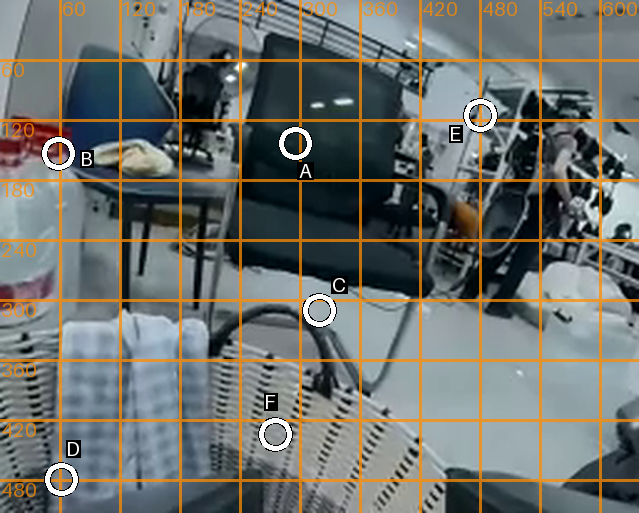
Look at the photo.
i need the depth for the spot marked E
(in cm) 349.5 cm
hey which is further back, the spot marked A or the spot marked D The spot marked A
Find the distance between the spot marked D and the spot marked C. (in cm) 136.6 cm
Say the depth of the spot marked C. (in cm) 164.0 cm
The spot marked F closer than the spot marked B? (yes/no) Yes
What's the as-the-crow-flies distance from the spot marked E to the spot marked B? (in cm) 365.9 cm
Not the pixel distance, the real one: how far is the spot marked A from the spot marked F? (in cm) 86.8 cm
